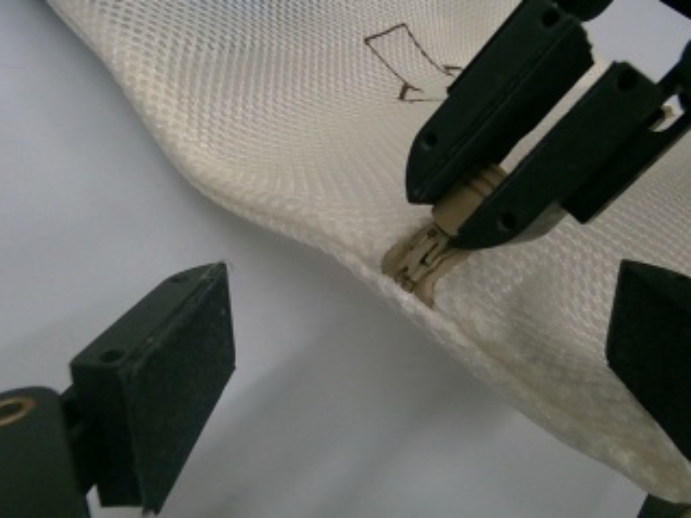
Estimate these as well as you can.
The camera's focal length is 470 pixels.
1. depth of the spot at pixel (342,398)
Roughly is fine. Tell me briefly.
About 14 cm.
2. Straight-line distance, the spot at pixel (266,404) to the spot at pixel (357,132)? Roughly is fine. Tell me briefly.
That's roughly 12 cm.
3. Distance, the spot at pixel (258,465) to the spot at pixel (370,339)? Roughly is fine. Tell me briefly.
My estimate is 5 cm.
4. How far does the camera sit from the spot at pixel (357,132)? Roughly is fine. Tell me briefly.
The depth is 20 cm.
5. Depth-wise, the spot at pixel (271,93) or the spot at pixel (258,465): which comes first? Tell me briefly.
The spot at pixel (258,465) is the nearer one.
6. Compute the depth of the spot at pixel (109,201) in camera coordinates. Roughly is fine. Tell me briefly.
The camera is 16 cm from the spot at pixel (109,201).
7. What's the range from the camera to the spot at pixel (370,339)? Roughly is fine. Tell me briefly.
Approximately 15 cm.
